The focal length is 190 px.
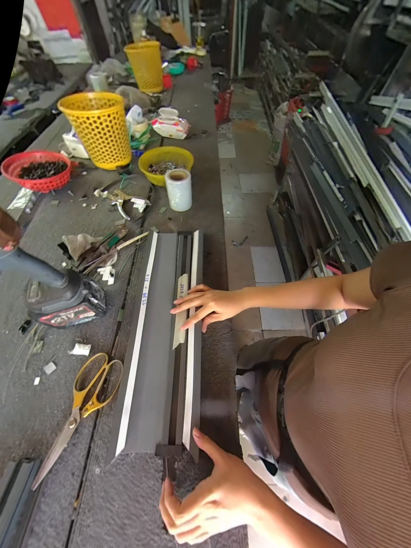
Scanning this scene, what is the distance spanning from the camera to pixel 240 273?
1789 mm

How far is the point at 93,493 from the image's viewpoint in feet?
0.966

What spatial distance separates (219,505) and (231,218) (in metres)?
2.259

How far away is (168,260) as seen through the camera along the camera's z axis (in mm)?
517

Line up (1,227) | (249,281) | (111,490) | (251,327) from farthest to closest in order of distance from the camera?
1. (249,281)
2. (251,327)
3. (111,490)
4. (1,227)

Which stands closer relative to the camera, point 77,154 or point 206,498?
point 206,498

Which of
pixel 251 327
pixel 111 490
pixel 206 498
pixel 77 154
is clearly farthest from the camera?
pixel 251 327

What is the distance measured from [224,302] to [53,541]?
441 mm

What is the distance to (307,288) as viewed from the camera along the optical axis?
403 mm

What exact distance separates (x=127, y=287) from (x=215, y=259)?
0.248 m

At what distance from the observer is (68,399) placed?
0.362 m

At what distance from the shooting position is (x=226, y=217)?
90.00 inches

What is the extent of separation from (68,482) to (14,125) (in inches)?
87.48

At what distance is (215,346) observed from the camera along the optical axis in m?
0.409

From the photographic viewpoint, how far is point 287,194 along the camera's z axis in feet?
7.392

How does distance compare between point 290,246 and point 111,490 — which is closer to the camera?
point 111,490

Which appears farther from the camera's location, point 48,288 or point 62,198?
point 62,198

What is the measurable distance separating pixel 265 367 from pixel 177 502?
26.6 cm

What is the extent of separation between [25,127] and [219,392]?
235.3 cm

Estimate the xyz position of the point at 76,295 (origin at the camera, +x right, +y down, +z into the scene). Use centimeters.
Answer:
(-24.6, 4.2, 35.6)

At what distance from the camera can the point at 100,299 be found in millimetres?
438

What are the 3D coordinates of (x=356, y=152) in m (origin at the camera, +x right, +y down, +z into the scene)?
(0.878, -0.704, 1.083)

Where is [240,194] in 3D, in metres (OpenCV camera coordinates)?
(0.500, -1.119, 2.631)
